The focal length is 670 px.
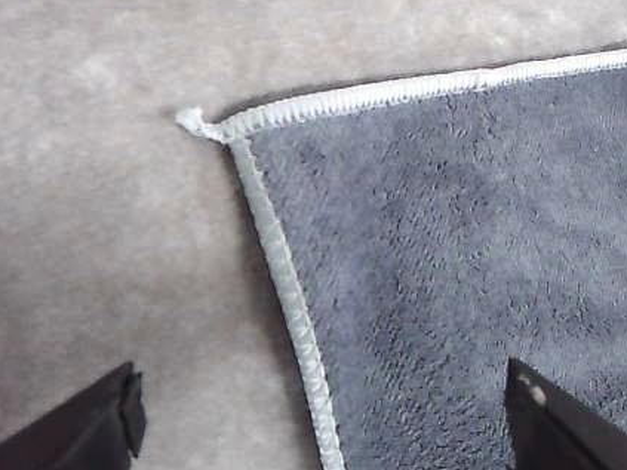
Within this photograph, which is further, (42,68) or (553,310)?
(553,310)

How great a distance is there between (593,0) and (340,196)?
15.8 cm

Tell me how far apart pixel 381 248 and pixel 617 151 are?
117 millimetres

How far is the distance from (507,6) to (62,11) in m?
0.156

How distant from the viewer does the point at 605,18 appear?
0.272 meters

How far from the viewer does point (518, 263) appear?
0.220 metres

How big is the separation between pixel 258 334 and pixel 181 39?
0.078 metres

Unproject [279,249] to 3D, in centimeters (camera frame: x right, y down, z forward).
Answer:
(-0.9, 0.4, 16.9)

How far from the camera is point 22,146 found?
0.148 metres

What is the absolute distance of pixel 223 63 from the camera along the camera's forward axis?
0.178 m

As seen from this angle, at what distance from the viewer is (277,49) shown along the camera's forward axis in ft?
0.616

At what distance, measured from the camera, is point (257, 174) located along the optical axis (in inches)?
6.76

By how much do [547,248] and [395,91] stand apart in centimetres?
7.9

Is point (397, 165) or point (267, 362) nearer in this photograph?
point (267, 362)

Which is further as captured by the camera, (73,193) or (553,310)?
(553,310)

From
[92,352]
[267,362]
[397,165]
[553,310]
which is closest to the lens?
[92,352]

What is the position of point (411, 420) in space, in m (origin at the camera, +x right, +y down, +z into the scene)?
(0.027, 0.051, 0.187)

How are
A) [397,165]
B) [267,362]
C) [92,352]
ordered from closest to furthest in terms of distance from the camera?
[92,352] < [267,362] < [397,165]

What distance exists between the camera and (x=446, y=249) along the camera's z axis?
205mm

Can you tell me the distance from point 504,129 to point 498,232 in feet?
0.117

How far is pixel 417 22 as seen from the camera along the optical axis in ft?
0.713

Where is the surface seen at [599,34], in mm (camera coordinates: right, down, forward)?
(114, -80, 267)

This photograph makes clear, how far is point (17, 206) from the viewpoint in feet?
0.478
